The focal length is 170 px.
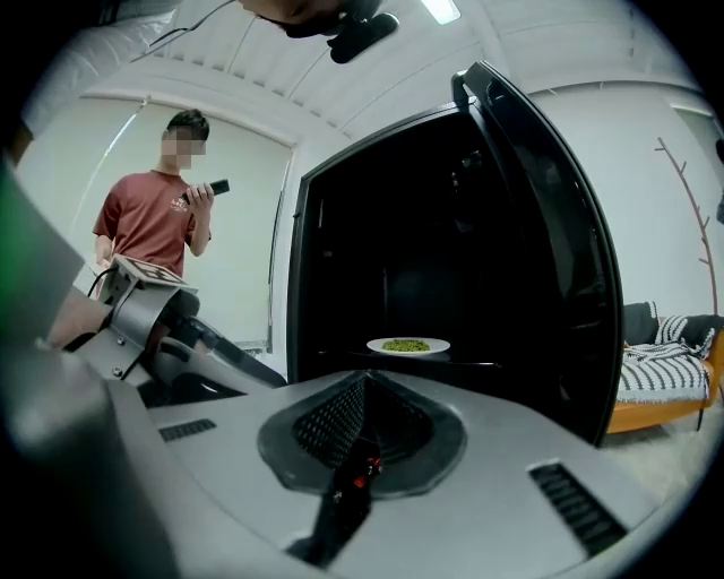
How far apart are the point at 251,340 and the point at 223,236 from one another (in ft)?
2.809

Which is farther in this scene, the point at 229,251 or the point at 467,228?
the point at 229,251

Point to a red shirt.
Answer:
(153, 221)

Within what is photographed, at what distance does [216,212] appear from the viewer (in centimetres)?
103.6

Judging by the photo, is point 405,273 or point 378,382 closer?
point 378,382

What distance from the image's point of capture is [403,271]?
0.487 meters

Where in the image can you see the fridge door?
(553,225)

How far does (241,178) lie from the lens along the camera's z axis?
3.816ft

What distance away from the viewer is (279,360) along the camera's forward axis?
115.7cm

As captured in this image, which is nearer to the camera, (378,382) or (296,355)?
(378,382)

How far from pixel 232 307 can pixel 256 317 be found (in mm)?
205

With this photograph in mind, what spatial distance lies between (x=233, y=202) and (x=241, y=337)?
3.623 ft

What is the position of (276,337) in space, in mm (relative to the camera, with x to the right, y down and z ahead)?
(-678, 385, 1191)

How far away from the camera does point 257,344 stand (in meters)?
1.214

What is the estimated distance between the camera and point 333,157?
272mm

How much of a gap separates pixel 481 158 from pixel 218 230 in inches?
62.71

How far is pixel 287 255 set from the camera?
1211 mm

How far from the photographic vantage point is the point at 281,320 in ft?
3.765

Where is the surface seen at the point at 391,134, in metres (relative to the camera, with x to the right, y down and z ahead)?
(0.039, -0.230, 0.205)
